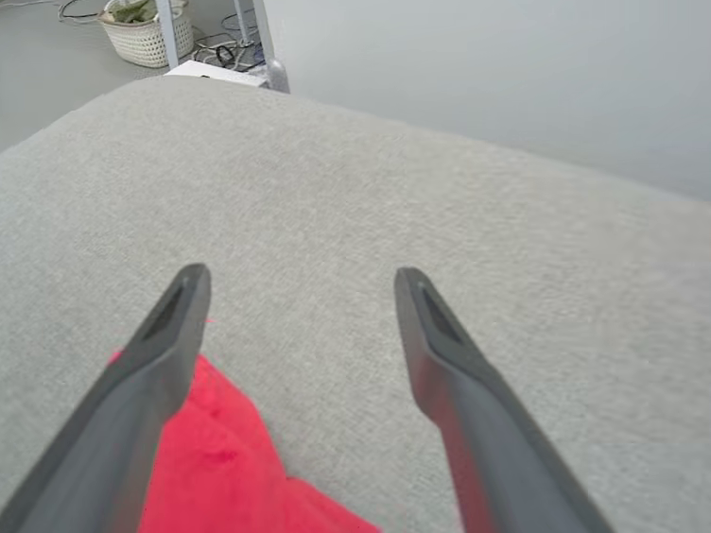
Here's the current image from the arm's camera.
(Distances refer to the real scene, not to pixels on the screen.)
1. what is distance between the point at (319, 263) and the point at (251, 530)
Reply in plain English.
The 3D distance between the point at (319, 263) and the point at (251, 530) comes to 17 centimeters.
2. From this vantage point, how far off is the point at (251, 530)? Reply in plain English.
Relative to the camera, the point at (251, 530) sits at a depth of 18 centimeters.
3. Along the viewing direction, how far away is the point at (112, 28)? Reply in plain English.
From the lens, the point at (112, 28) is about 139 centimeters away.
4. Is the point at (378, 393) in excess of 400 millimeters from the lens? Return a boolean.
false
